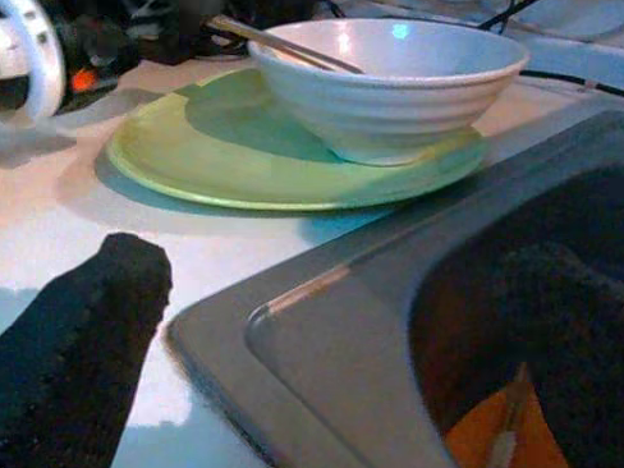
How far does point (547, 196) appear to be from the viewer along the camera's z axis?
313mm

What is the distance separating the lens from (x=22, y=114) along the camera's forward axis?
240 millimetres

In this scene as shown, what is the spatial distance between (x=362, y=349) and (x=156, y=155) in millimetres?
183

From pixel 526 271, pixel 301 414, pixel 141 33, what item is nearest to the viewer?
pixel 526 271

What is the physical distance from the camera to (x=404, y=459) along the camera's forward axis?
0.149 meters

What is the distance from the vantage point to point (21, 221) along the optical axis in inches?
9.92

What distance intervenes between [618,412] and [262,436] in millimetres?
104

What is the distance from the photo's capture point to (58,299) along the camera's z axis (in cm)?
7.1

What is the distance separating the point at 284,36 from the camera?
13.28 inches

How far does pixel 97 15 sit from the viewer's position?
244 millimetres

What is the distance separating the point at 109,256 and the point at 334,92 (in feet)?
0.640

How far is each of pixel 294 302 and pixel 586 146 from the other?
10.69 inches

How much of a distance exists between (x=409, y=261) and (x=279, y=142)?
0.137m

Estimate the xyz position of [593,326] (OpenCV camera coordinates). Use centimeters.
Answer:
(4.1, 1.4, 7.7)

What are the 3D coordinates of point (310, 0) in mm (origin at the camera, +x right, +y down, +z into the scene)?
(-4, -306, 661)

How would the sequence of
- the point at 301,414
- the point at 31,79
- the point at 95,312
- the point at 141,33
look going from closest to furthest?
1. the point at 95,312
2. the point at 301,414
3. the point at 31,79
4. the point at 141,33

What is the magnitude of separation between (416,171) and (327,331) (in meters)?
0.129

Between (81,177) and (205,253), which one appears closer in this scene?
(205,253)

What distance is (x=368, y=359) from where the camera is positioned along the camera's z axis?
18.0 cm

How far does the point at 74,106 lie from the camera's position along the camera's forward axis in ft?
0.851

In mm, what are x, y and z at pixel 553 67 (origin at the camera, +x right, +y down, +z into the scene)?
(229, -159, 486)

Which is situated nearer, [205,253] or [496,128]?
[205,253]

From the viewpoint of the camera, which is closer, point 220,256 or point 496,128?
point 220,256
